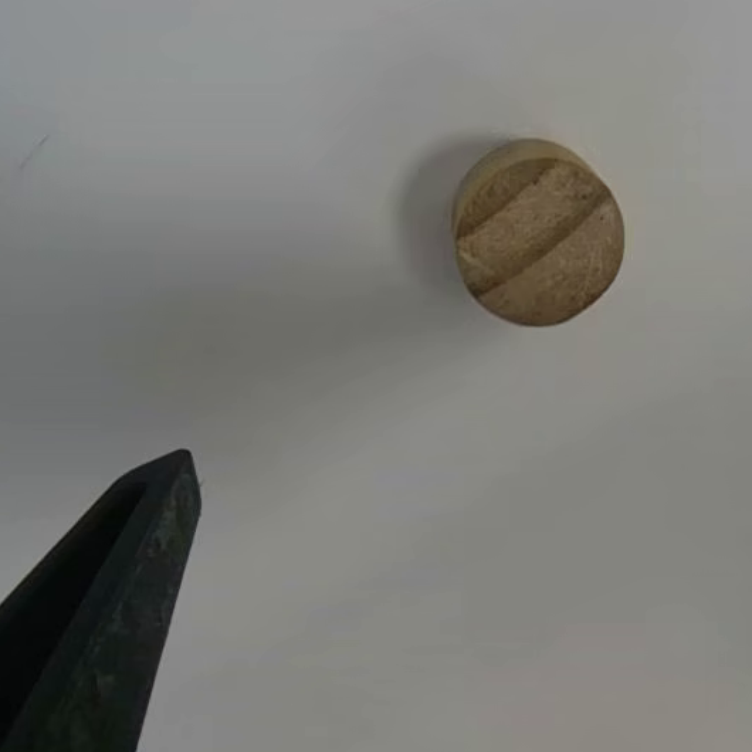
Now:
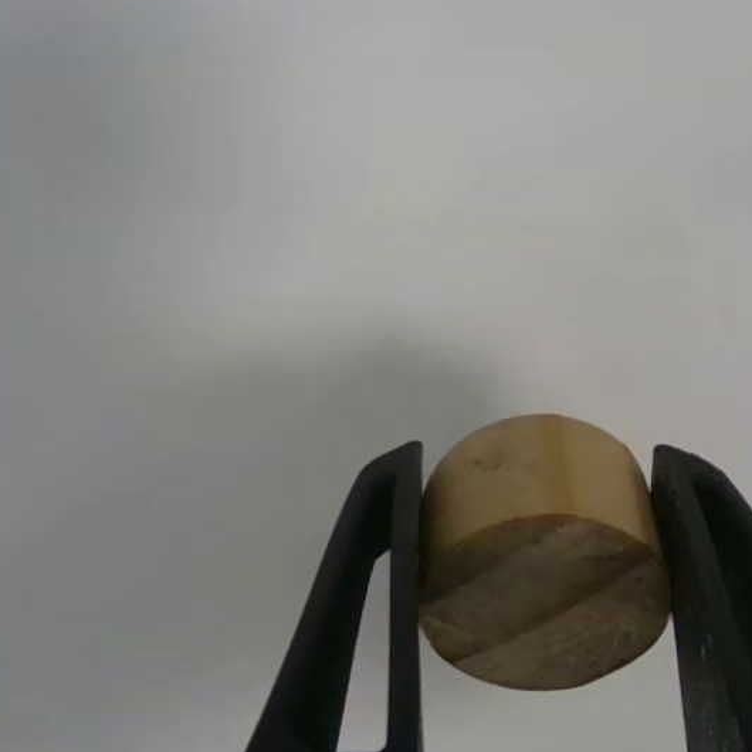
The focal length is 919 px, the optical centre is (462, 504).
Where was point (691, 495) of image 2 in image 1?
on the gripper
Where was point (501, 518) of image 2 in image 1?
moved
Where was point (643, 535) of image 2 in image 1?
on the gripper
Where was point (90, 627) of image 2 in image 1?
out of view
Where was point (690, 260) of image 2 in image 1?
out of view
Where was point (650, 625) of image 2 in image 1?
on the gripper
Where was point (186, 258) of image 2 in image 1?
out of view
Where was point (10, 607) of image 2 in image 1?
out of view
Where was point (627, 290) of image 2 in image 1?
out of view
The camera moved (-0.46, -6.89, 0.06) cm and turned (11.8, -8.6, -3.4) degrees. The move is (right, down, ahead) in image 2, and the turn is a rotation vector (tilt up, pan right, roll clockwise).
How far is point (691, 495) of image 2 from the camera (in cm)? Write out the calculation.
Same point in image 1: it moves with the camera, so can't triangulate
Depth by eye ≈ 11.6 cm
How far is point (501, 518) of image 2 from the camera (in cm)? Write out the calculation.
Same point in image 1: it moved, so can't triangulate
Depth by eye ≈ 11.4 cm
